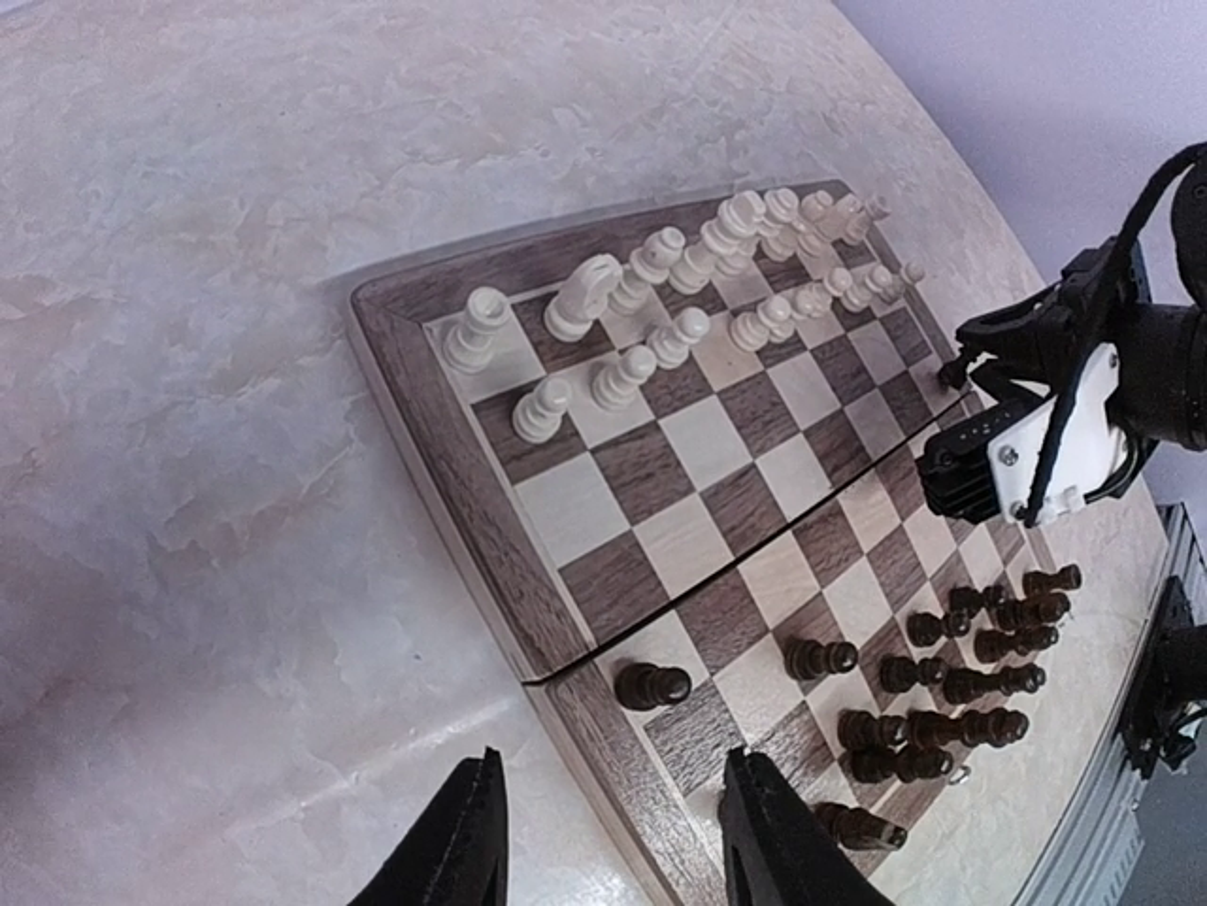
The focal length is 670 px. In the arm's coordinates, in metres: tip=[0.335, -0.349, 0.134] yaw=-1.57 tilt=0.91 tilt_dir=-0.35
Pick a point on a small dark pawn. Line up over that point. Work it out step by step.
Small dark pawn: at (811, 659)
Where the gripper would land: (458, 741)
Offset right in the image ≈ 0.122 m
Offset up in the image ≈ 0.026 m
Image right, in the arm's axes = (cos(yaw), sin(yaw)) = (cos(-1.57), sin(-1.57)) = (0.001, -1.000)
Image up, in the arm's axes = (-sin(yaw), cos(yaw)) = (1.000, 0.001)
Move = offset right · image right + offset up · image up = 0.122 · (0.001, -1.000) + 0.026 · (1.000, 0.001) = (0.026, -0.122) m
New position = tip + move = (0.335, -0.349) + (0.026, -0.122) = (0.361, -0.471) m
Length of the move = √(0.026² + (-0.122)²) = 0.125 m
Already lined up (within 0.02 m)? 0.125 ≥ 0.02, so no
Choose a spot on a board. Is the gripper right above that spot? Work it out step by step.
Board: at (579, 533)
Where the gripper would land: (458, 741)
Offset right in the image ≈ 0.033 m
Offset up in the image ≈ 0.068 m
Image right, in the arm's axes = (cos(yaw), sin(yaw)) = (cos(-1.57), sin(-1.57)) = (0.001, -1.000)
Image up, in the arm's axes = (-sin(yaw), cos(yaw)) = (1.000, 0.001)
Move = offset right · image right + offset up · image up = 0.033 · (0.001, -1.000) + 0.068 · (1.000, 0.001) = (0.068, -0.033) m
New position = tip + move = (0.335, -0.349) + (0.068, -0.033) = (0.403, -0.382) m
Length of the move = √(0.068² + (-0.033)²) = 0.076 m
Lined up (within 0.02 m)? 0.076 ≥ 0.02, so no
